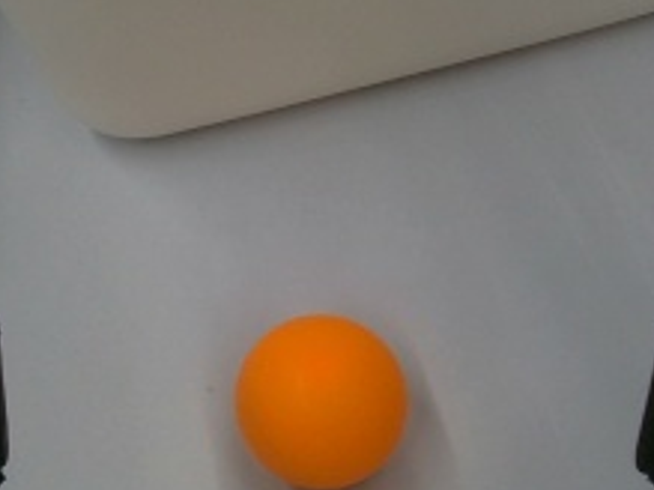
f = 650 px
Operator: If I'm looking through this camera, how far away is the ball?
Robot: That's 13.5 cm.
